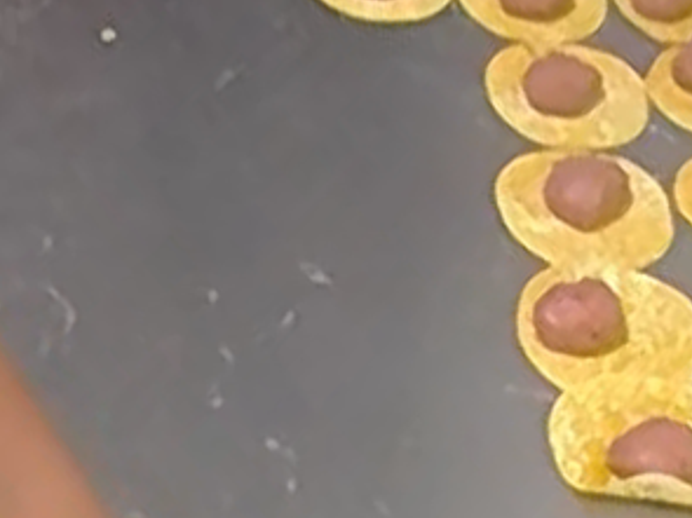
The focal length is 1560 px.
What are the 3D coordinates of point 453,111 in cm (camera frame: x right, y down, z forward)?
(5.4, -7.4, 79.8)

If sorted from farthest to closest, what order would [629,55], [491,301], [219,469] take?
[629,55], [491,301], [219,469]

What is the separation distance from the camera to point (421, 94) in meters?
0.805

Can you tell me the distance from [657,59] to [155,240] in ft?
0.995

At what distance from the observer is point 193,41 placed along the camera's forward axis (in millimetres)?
802

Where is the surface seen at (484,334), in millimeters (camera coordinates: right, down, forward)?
(60, 33, 679)

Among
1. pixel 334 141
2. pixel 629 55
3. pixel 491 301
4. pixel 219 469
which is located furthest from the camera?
pixel 629 55

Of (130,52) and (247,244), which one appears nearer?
(247,244)

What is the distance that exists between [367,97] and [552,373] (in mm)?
198

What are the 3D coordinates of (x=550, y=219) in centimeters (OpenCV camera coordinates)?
(9.5, -1.8, 73.3)

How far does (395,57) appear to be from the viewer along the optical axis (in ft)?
2.700

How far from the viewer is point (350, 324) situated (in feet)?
2.216

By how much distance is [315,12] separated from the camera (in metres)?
0.842

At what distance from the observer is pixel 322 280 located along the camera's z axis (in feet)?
2.280

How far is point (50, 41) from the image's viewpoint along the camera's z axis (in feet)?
2.600

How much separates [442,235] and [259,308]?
101mm

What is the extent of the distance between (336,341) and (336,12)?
0.240 metres

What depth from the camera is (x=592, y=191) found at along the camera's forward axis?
74.7 centimetres

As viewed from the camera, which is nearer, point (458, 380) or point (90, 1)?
point (458, 380)

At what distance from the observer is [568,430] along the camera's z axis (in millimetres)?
646

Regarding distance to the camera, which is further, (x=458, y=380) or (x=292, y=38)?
(x=292, y=38)

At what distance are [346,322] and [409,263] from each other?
0.047 m

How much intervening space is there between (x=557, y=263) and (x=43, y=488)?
0.416m
